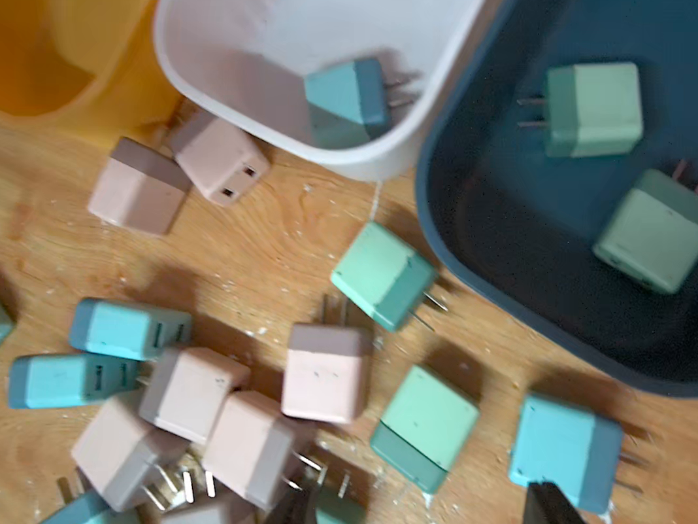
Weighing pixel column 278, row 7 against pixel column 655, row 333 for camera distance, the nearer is pixel column 655, row 333.
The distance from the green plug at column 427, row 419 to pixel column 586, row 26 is 23.0cm.
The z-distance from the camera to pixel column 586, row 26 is 24.3cm.
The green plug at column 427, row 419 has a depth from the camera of 21.5cm.
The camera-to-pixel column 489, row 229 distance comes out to 24.1cm.
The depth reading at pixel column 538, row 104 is 24.3cm.
